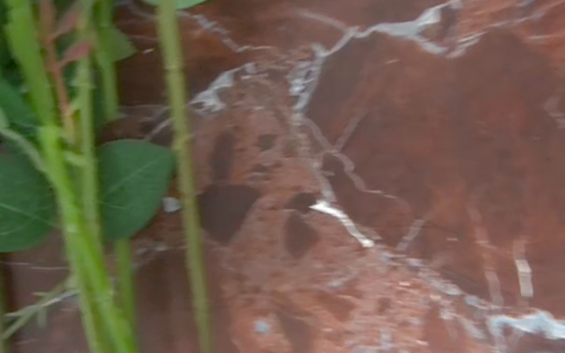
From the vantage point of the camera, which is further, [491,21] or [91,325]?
[491,21]

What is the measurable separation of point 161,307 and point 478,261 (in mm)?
127

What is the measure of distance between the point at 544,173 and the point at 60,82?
18.3cm

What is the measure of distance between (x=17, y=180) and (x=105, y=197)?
28 mm

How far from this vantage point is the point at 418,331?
0.571 ft

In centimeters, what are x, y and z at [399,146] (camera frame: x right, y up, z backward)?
(4.7, 1.1, -18.6)

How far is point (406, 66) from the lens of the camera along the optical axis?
191mm

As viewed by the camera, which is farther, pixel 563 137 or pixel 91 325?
pixel 563 137

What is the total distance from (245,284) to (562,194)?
130 millimetres

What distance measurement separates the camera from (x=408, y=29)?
0.634 ft

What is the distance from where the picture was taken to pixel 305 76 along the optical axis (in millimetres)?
192

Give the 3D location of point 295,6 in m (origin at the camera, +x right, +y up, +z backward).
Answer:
(0.005, 0.067, -0.197)

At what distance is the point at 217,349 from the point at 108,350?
44 millimetres

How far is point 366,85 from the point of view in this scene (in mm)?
190

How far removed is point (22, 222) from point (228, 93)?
0.090m

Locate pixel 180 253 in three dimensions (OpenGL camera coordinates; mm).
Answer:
(-41, -30, -183)

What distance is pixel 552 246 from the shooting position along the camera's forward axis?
0.581 ft

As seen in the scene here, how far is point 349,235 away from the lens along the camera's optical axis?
0.181 metres

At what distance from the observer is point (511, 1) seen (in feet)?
0.634

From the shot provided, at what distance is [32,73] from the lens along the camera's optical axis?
0.145 meters
